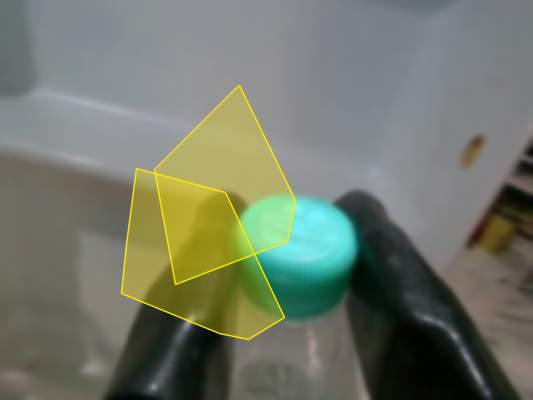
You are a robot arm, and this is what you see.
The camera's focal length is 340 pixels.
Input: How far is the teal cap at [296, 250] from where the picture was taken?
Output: ~75 mm
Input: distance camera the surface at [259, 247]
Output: ~76 mm
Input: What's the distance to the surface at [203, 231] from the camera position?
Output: ~75 mm
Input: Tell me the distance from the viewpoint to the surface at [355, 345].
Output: ~81 mm
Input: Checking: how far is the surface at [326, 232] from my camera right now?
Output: ~80 mm
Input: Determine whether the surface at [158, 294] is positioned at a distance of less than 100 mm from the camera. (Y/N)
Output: Y
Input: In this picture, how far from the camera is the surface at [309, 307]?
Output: ~77 mm
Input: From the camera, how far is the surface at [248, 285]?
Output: ~78 mm
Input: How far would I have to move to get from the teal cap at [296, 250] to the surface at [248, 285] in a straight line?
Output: ~14 mm
